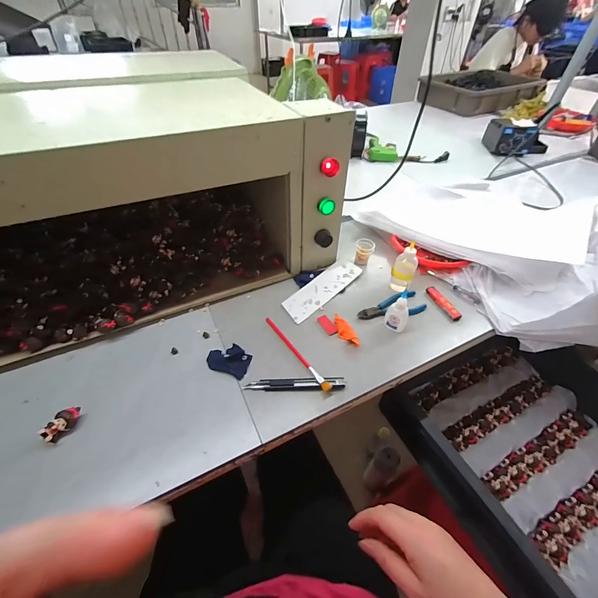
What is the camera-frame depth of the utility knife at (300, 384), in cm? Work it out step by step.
Edge pixels: (244, 386), (345, 384)
Actual span across the line of sight ≈ 14.5 cm
Span in the image = √((345 - 244)² + (386 - 384)²) = 101 px
Focal length ≈ 300 px
Distance from the camera = focal length · actual span / span in the image = 300 · 14.5 / 101 = 43.1 cm
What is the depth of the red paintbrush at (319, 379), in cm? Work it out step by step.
Edge pixels: (265, 321), (330, 391)
Actual span across the line of sight ≈ 14.8 cm
Span in the image = √((330 - 265)² + (391 - 321)²) = 96 px
Distance from the camera = focal length · actual span / span in the image = 300 · 14.8 / 96 = 46.2 cm
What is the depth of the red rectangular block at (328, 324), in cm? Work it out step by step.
Edge pixels: (320, 315), (334, 334)
Actual span across the line of sight ≈ 3.9 cm
Span in the image = √((334 - 320)² + (334 - 315)²) = 24 px
Distance from the camera = focal length · actual span / span in the image = 300 · 3.9 / 24 = 48.8 cm
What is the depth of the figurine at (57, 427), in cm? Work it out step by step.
Edge pixels: (79, 406), (44, 441)
Actual span across the line of sight ≈ 6.1 cm
Span in the image = √((79 - 44)² + (441 - 406)²) = 49 px
Distance from the camera = focal length · actual span / span in the image = 300 · 6.1 / 49 = 37.3 cm
